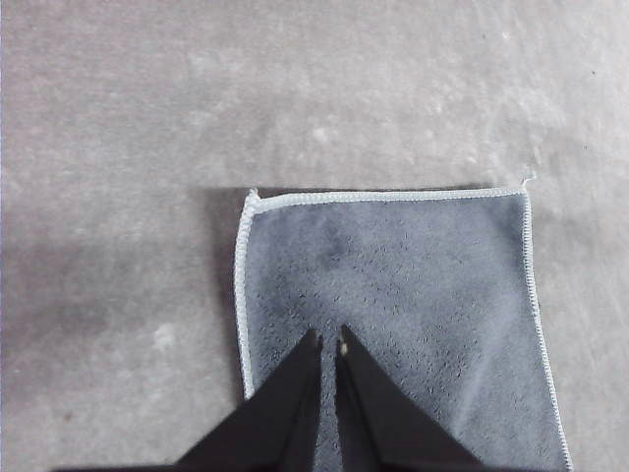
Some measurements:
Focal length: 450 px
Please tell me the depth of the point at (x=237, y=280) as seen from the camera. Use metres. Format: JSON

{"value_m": 0.21}

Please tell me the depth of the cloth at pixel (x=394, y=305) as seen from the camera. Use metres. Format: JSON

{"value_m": 0.27}

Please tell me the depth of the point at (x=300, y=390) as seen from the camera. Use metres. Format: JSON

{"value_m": 0.09}

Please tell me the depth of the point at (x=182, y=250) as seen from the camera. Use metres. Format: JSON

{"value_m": 0.21}

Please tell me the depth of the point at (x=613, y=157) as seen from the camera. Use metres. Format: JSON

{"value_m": 0.53}

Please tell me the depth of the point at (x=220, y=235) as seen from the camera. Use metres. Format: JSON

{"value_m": 0.22}

